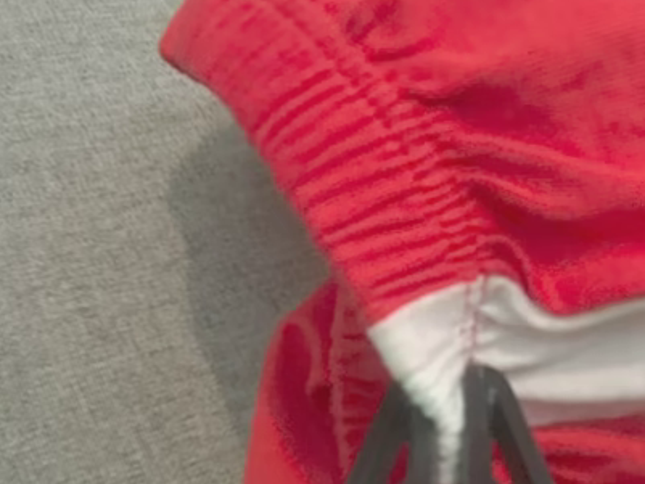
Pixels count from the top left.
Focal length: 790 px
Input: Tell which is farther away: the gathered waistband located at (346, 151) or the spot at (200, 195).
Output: The spot at (200, 195), by depth.
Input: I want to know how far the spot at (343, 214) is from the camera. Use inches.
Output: Its depth is about 4.0 inches.
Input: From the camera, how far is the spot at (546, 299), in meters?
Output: 0.097 meters from the camera.
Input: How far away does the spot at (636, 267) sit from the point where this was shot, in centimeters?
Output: Depth: 9.6 centimeters.
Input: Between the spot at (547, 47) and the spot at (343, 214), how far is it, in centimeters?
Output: I get 3.3 centimeters.
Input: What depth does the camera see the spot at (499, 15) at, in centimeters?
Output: 10.8 centimeters or so.
